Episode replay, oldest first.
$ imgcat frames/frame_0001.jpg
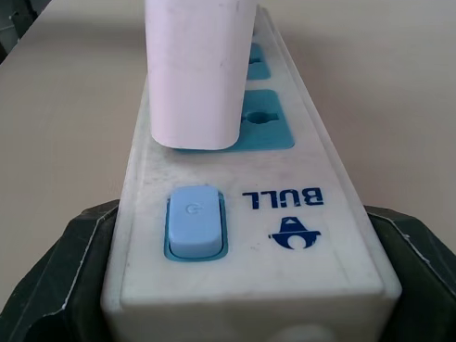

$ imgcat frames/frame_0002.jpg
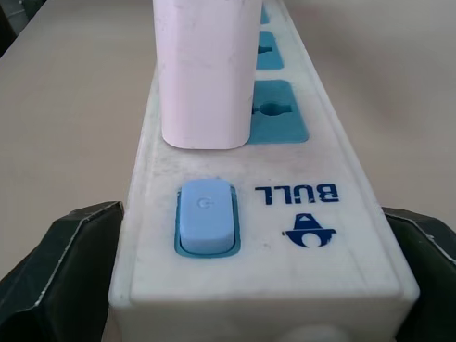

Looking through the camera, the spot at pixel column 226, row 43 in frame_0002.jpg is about 7.4 cm away.
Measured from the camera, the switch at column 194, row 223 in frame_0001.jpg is 7.2 cm away.
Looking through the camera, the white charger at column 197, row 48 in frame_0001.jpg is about 7.6 cm away.
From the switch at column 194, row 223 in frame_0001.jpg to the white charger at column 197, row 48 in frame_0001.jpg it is 3.6 cm.
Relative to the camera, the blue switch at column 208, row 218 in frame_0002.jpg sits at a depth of 7.2 cm.
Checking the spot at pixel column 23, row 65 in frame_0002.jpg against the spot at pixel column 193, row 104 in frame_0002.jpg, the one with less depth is the spot at pixel column 193, row 104 in frame_0002.jpg.
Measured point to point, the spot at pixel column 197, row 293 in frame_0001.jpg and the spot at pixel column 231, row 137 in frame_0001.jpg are 4.1 cm apart.
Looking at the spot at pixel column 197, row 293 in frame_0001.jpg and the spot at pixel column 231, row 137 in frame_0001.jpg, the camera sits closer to the spot at pixel column 197, row 293 in frame_0001.jpg.
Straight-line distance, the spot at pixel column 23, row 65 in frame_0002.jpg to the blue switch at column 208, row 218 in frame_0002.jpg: 19.2 cm.
